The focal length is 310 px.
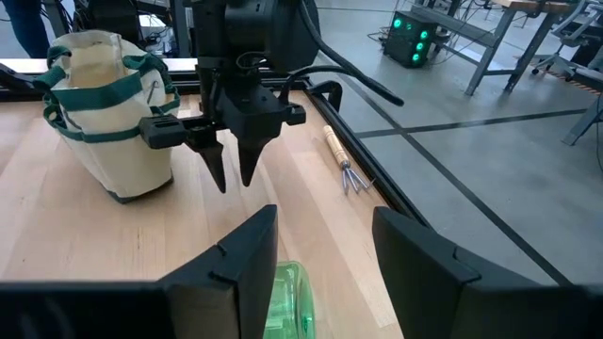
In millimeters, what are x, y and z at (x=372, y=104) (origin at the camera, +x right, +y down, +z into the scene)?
(616, -532, 2600)

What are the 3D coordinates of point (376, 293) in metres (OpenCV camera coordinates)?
(0.079, 0.131, 0.316)

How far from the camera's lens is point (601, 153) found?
94.07 inches

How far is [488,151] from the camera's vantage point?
7.319 feet

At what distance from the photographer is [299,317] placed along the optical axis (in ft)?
0.746

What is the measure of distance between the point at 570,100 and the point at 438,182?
2.531 m

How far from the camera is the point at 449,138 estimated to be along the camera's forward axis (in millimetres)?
2304

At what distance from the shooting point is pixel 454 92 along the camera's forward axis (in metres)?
3.020

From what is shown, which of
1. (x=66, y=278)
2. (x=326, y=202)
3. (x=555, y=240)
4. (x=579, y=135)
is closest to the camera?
(x=66, y=278)

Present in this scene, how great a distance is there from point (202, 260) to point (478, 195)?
2.065 m

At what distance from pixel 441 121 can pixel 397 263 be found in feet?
8.875

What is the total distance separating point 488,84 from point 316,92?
343.0 centimetres

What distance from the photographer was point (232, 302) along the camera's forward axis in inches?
2.32

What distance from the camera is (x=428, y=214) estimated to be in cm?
163.9

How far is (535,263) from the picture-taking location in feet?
4.791

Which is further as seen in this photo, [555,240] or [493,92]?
[493,92]

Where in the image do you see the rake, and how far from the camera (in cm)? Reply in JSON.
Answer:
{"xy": [343, 161], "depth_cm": 47.8}

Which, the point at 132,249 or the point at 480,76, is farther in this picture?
the point at 480,76
